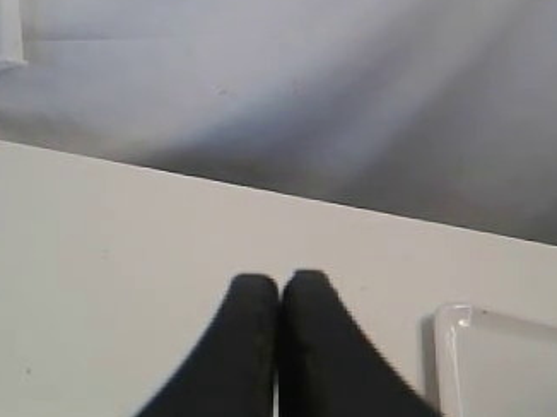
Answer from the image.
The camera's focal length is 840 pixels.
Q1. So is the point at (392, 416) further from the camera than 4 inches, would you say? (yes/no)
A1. No

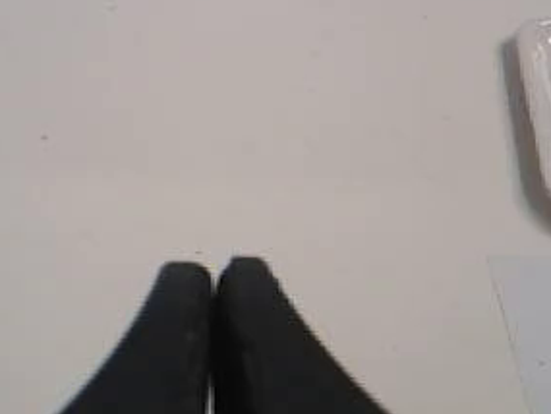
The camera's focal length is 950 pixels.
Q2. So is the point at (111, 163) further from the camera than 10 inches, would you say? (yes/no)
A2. Yes

